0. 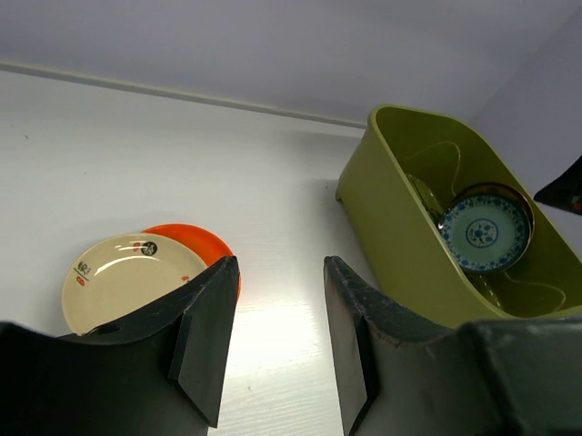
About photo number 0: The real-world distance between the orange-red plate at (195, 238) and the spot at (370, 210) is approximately 26 cm.
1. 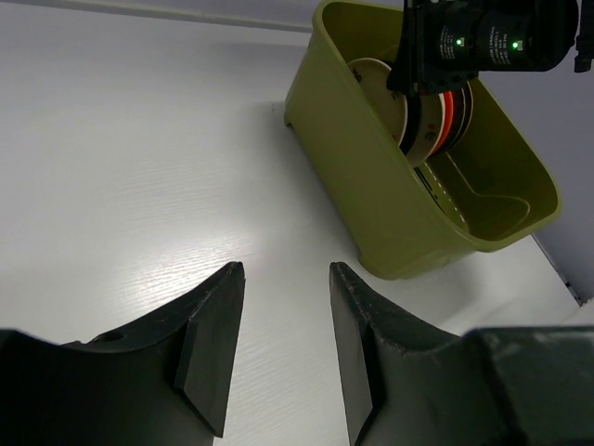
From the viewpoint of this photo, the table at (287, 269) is 44 cm away.
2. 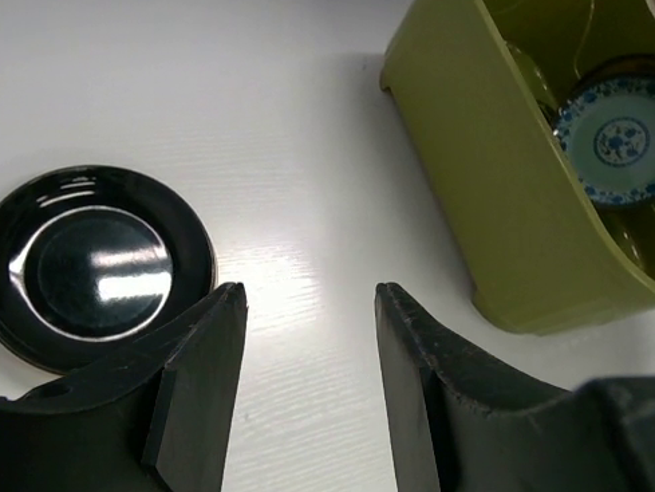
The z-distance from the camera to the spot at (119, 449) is 6 cm.
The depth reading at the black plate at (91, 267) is 34 cm.
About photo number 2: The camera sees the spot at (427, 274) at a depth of 47 cm.
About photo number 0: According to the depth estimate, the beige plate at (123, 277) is 40 cm from the camera.
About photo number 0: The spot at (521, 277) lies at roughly 59 cm from the camera.
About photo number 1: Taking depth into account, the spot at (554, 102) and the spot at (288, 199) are 58 cm apart.
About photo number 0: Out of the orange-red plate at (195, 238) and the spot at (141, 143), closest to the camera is the orange-red plate at (195, 238).
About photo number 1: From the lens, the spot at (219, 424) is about 11 cm away.
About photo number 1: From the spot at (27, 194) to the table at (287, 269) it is 28 cm.
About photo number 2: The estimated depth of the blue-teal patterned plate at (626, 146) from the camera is 54 cm.
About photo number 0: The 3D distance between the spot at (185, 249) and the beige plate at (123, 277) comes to 7 cm.
